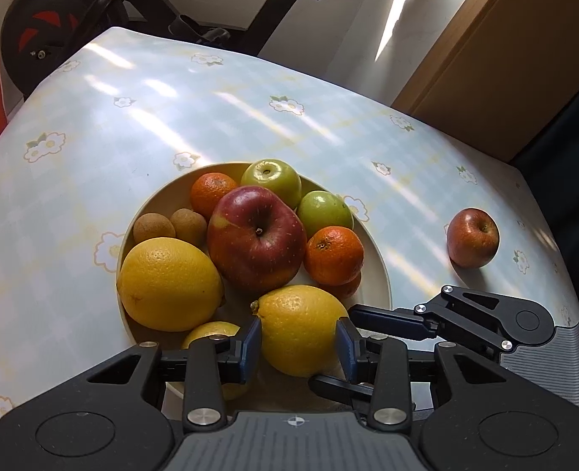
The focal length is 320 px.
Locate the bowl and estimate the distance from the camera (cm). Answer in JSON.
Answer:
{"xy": [381, 267], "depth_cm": 24.2}

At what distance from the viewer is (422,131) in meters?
0.465

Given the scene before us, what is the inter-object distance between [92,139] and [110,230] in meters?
0.105

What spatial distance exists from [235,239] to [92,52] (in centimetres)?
37.8

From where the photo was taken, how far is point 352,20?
0.853 meters

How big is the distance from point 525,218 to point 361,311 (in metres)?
0.471

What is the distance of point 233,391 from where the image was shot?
5.74 inches

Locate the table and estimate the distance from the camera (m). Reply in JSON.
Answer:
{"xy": [218, 102], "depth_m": 0.325}

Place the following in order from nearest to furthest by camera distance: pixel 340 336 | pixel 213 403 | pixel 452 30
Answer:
pixel 213 403, pixel 340 336, pixel 452 30

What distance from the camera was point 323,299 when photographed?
15.5 centimetres

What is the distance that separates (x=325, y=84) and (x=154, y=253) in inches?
15.18

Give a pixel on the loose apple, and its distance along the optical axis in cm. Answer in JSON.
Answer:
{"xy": [473, 238], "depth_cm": 27.9}

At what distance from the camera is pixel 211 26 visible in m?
0.647

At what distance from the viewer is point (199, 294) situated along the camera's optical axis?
16.0 cm

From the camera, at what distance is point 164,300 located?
149 mm

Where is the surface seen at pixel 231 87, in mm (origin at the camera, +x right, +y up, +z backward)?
(-71, 179, -349)

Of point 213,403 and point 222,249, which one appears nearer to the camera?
point 213,403

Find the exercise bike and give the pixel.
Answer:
(70, 13)

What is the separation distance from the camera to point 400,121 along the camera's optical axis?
454 millimetres

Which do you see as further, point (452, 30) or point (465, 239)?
point (452, 30)

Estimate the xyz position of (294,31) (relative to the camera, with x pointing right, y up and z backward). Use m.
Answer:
(0.012, 0.680, -0.893)
